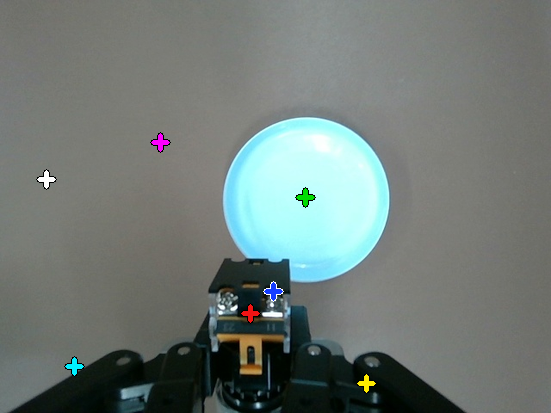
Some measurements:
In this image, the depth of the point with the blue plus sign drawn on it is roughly 0.123 metres.
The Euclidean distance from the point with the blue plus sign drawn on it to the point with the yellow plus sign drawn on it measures 0.043 metres.
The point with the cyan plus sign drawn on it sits 0.446 metres from the camera.
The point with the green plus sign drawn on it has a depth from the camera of 0.391 metres.
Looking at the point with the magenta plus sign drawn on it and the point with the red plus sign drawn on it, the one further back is the point with the magenta plus sign drawn on it.
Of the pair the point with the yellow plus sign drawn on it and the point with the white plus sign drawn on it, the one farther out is the point with the white plus sign drawn on it.
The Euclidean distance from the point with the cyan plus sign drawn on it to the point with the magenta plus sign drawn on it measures 0.326 metres.
